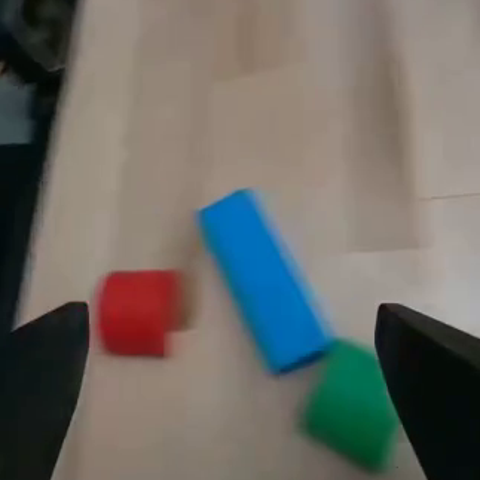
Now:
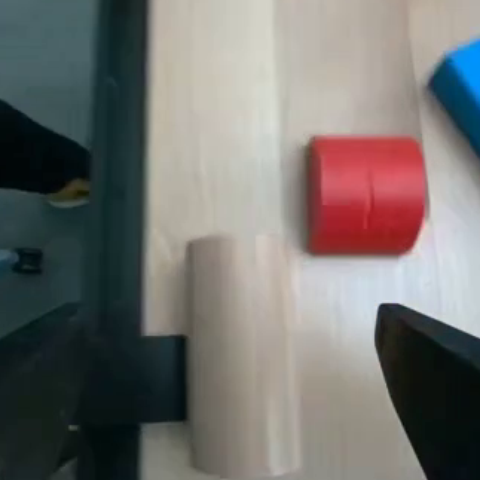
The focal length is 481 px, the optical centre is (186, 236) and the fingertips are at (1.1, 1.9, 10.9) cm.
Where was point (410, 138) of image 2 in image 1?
[174, 272]
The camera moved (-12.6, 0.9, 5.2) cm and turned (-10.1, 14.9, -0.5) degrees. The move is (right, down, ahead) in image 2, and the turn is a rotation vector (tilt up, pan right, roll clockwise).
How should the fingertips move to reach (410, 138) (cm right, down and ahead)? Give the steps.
Same point in image 1: (174, 272)
Lens distortion: small
Corrected for the turn = (174, 272) rotated by (10.1, -14.9, 0.5) degrees = (45, 186)
Disparity in x = 45 - 410 = -365 px
Pixels from centre = 45 - 186 = -141 px
Depth = (focal length · move right - pixels from centre · move ahead) / disparity = (481 · (-12.6) - (-141) · 5.2) / (-365) = (-6060.6 - (-733.2)) / (-365) = -5327.4 / (-365) = 14.6 cm
Right of the camera = (x - centre x) · depth / focal length = (410 - 186) · 14.6 / 481 = 6.8 cm
Down from the camera = (y - centre y) · depth / focal length = (138 - 236) · 14.6 / 481 = -3.0 cm
From the fingertips = (right, down, depth) - fingertips = (6.8, -3.0, 14.6) - (1.1, 1.9, 10.9) = (5.7, -4.9, 3.7) cm
Between the fingers? no
